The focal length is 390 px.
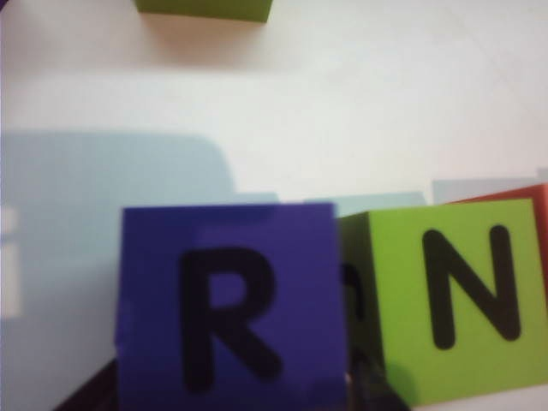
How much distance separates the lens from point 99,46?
143 millimetres

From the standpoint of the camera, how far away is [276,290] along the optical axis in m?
0.09

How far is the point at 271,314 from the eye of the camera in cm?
8.4

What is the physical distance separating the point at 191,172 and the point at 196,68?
40mm

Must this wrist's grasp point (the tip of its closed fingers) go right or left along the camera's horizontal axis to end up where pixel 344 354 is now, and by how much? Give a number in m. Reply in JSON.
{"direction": "right", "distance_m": 0.023}

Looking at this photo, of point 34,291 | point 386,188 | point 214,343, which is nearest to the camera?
point 214,343

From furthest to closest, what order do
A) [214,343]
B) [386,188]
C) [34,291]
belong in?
[386,188]
[34,291]
[214,343]

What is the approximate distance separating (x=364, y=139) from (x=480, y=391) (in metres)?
0.10

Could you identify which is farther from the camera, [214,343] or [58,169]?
[58,169]

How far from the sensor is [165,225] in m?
0.08

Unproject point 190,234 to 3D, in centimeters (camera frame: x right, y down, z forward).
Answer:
(-2.0, 0.6, 8.4)

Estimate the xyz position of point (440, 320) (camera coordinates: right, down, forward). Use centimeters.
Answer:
(4.2, 3.0, 10.2)

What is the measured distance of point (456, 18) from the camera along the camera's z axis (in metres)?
0.17

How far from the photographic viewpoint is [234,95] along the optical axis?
151mm

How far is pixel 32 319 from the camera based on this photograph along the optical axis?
0.424 feet

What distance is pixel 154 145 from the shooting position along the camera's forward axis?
0.14 meters

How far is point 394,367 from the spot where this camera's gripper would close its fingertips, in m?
0.04

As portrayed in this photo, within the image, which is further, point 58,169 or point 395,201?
point 395,201

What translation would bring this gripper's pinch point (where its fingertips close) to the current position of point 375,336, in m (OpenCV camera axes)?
(0.034, -0.004, 0.008)

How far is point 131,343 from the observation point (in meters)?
0.08

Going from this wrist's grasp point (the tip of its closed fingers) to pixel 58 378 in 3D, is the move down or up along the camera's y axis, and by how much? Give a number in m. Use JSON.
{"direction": "down", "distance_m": 0.019}

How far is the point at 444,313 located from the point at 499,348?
1.8 cm

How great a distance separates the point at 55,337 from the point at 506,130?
195 millimetres

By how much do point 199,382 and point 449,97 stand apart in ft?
0.50

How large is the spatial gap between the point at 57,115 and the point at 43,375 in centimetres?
8.8

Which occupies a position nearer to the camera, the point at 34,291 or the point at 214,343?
the point at 214,343

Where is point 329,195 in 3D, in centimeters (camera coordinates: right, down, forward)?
(1.9, -0.4, 15.3)
